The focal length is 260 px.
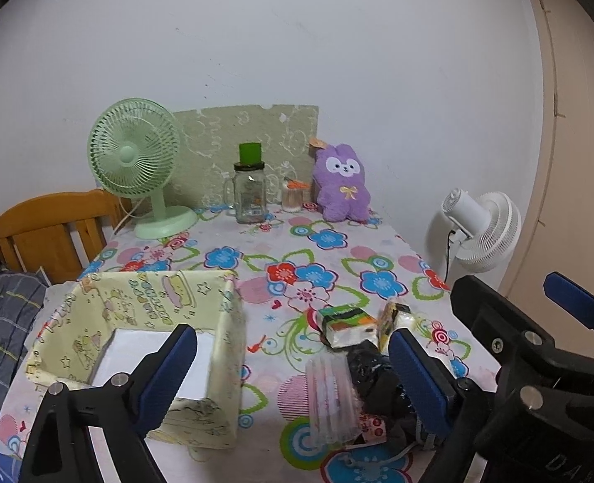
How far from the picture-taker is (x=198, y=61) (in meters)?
0.516

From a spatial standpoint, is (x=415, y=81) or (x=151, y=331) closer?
(x=151, y=331)

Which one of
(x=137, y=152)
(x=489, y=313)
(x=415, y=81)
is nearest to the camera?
(x=489, y=313)

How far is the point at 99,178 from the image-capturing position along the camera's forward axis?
1.369 ft

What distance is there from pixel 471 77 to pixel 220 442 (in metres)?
1.104

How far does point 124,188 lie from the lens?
436mm

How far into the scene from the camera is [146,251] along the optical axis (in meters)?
0.478

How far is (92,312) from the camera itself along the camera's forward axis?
227mm

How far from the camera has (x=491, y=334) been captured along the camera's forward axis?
0.063m

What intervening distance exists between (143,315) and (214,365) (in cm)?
16.9

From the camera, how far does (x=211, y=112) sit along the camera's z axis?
0.592 meters

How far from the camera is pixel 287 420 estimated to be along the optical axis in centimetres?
20.1

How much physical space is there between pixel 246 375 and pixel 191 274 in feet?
0.411

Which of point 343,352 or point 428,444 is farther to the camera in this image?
point 343,352

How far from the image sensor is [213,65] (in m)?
0.530

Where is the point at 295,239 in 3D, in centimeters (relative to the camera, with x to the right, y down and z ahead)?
(-0.3, -0.5, 53.2)

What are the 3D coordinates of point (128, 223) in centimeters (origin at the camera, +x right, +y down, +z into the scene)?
(-47.7, -5.9, 61.3)

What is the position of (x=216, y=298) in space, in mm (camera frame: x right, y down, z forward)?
(-87, 61, 261)

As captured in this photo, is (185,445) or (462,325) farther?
(462,325)

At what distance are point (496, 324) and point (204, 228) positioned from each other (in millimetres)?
590

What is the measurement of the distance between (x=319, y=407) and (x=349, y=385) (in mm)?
42

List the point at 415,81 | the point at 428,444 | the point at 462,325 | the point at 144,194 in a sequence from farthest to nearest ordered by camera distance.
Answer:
the point at 415,81 → the point at 144,194 → the point at 462,325 → the point at 428,444

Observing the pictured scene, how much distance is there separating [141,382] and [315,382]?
0.194 meters
